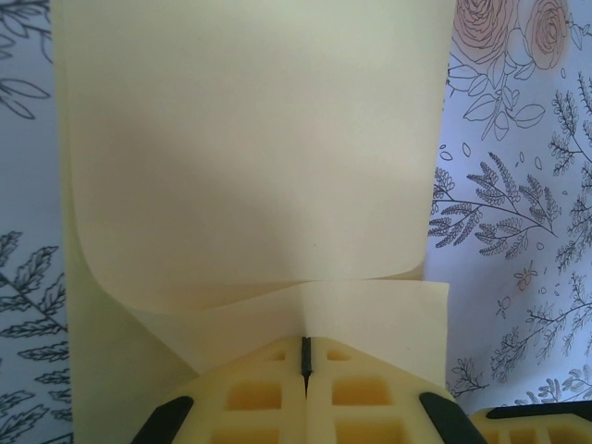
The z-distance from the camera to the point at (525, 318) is 15.9 centimeters.
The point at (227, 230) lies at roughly 7.9 centimeters from the camera.
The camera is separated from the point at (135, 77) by 6.6 centimeters.
